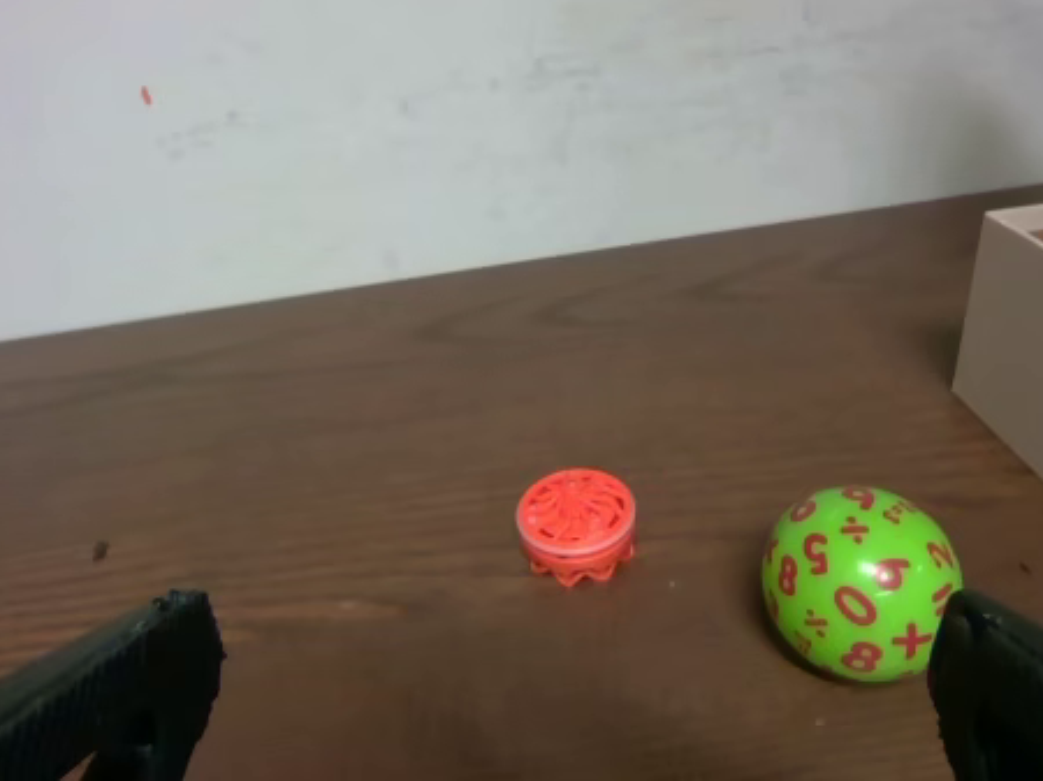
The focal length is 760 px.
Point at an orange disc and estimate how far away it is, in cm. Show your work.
Pixel: (573, 513)
Opposite edges: (518, 527), (633, 527)
Span in the image = 633 - 518 = 115 px
Actual span ≈ 4.9 cm
Depth = focal length × actual span / span in the image = 760 × 4.9 / 115 = 32.4 cm
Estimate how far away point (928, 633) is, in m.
0.23
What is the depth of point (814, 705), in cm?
26.0
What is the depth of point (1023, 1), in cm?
55.3
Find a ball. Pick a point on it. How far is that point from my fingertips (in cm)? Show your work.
Where the fingertips would meet: at (554, 631), depth ≈ 9.5 cm
Ball: at (863, 573), depth ≈ 23.5 cm
Ahead = object depth - fingertip depth = 23.5 - 9.5 = 14.0 cm
Right of the fingertips ≈ 9.5 cm
Down from the fingertips ≈ 3.1 cm
Total distance = √(ahead² + right² + down²) = √(14.0² + 9.5² + 3.1²) = 17.2 cm
